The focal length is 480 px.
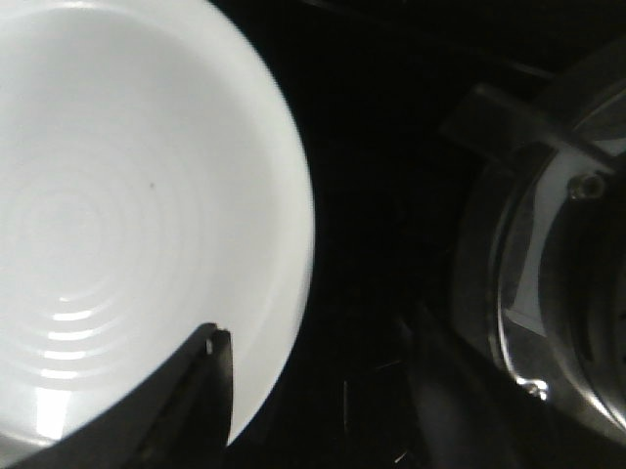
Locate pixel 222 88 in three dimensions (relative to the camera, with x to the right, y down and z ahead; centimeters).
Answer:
(-2.8, -4.4, 15.6)

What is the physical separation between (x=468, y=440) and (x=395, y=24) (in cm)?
13.2

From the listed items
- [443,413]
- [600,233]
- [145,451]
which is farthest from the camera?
[600,233]

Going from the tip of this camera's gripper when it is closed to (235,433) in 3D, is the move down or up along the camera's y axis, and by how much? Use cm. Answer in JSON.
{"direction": "down", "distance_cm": 3.3}

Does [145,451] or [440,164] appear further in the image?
[440,164]

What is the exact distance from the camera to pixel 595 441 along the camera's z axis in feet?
0.213

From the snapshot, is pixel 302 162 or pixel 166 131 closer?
pixel 302 162

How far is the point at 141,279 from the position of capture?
6.83 inches

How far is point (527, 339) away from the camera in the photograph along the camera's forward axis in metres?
0.155

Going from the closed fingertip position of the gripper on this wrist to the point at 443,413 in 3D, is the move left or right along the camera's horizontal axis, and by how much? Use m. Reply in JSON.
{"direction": "right", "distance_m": 0.022}

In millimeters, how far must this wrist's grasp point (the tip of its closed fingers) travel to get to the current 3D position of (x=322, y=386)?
59

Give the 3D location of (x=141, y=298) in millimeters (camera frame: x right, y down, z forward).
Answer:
(-60, 27, 173)

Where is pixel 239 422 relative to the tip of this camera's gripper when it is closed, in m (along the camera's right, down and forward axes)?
(-0.025, 0.030, 0.034)

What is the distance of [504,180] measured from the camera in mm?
153

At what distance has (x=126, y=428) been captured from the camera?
72 millimetres

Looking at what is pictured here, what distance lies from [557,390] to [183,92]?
157 millimetres

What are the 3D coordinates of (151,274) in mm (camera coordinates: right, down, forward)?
(-57, 18, 173)

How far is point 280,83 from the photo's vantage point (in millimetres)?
167

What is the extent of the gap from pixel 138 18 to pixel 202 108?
0.120 feet

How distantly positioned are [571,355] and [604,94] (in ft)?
0.266

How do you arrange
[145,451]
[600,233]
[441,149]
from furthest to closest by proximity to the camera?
[441,149] > [600,233] > [145,451]

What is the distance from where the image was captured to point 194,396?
87mm

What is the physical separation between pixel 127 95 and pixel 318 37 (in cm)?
7.0

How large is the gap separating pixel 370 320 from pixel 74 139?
124 mm

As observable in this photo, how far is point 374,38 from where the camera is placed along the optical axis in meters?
0.164

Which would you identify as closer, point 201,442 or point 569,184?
point 201,442

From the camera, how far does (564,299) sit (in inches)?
5.96
